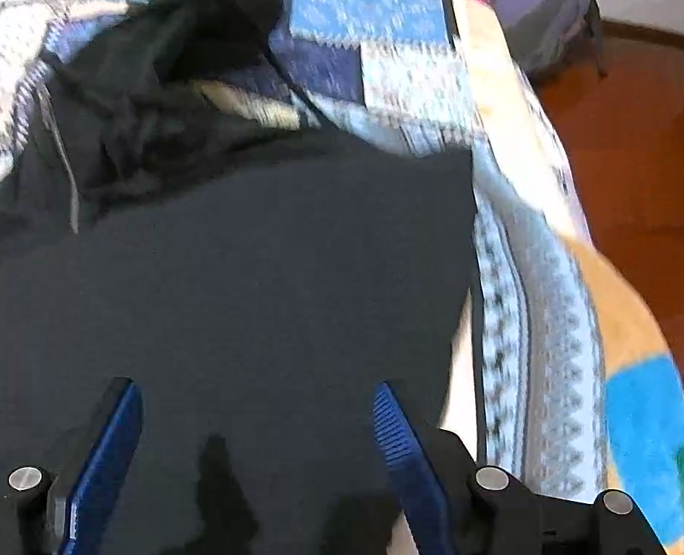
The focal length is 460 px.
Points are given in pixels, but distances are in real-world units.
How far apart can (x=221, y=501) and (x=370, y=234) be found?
0.463 feet

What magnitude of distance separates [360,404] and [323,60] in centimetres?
38.5

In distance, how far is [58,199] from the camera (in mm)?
285

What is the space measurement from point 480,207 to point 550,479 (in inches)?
6.43

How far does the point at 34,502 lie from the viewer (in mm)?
59

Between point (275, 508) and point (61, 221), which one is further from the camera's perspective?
point (61, 221)

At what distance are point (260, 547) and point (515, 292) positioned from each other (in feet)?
0.564

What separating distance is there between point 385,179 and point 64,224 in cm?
22.6

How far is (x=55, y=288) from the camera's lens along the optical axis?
0.251 m

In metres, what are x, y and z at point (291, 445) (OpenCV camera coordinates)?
(-0.019, 0.068, 0.175)

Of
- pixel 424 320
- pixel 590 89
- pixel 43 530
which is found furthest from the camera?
pixel 590 89

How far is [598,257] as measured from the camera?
288 mm

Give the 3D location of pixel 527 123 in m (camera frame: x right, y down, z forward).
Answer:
(0.214, -0.168, 0.463)

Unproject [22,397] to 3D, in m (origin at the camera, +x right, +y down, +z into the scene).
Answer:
(-0.189, 0.075, 0.219)

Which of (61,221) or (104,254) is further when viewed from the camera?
(61,221)

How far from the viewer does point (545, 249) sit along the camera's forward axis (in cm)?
26.3

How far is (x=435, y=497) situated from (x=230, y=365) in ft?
0.466

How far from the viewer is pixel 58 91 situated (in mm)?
245

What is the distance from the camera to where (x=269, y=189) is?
24.7 cm

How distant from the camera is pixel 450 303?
203mm

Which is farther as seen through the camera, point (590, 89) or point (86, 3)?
point (590, 89)

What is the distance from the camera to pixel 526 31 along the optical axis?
105.9cm

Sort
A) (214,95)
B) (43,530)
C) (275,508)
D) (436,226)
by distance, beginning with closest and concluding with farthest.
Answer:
(43,530)
(275,508)
(436,226)
(214,95)
